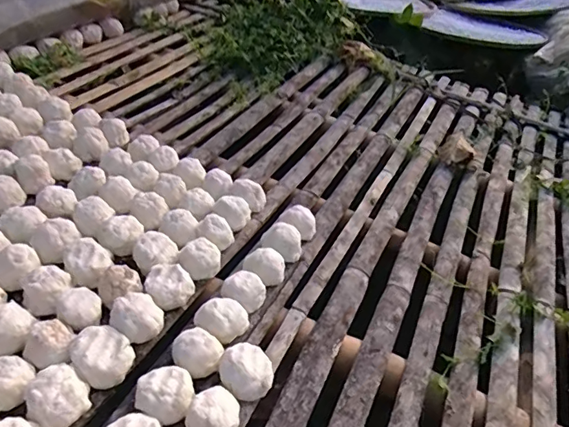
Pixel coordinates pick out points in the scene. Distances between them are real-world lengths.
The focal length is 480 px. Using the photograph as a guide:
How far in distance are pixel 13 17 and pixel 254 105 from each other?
0.672 meters

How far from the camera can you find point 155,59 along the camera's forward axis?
1.479 m

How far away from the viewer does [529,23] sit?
6.945 feet

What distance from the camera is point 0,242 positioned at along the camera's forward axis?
2.491ft

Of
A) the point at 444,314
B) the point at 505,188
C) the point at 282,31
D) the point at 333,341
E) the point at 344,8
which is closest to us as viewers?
the point at 333,341

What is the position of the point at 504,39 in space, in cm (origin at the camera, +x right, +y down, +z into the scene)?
(89.1, -70.5, 193.0)

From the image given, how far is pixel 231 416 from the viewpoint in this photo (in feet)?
2.020

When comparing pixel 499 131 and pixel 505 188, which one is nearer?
pixel 505 188

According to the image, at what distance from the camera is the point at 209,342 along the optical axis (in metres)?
0.695

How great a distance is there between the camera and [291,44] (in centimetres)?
155.0

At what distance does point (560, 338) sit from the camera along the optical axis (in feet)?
2.797

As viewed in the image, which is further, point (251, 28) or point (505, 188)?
point (251, 28)

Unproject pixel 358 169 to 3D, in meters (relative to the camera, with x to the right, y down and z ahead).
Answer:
(0.185, -0.109, 1.190)

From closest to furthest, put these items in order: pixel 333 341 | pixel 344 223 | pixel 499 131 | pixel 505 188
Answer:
1. pixel 333 341
2. pixel 344 223
3. pixel 505 188
4. pixel 499 131

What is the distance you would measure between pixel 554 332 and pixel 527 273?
143mm

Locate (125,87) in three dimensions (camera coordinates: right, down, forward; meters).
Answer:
(-0.443, -0.353, 1.331)

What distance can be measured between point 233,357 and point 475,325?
0.455m

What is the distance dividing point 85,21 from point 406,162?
1031 mm

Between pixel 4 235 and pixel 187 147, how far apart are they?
0.465 meters

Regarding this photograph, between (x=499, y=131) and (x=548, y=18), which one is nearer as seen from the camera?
(x=499, y=131)

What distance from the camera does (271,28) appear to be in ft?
5.261

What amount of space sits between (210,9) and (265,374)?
168.3 centimetres

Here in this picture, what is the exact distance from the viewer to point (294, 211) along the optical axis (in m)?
0.944
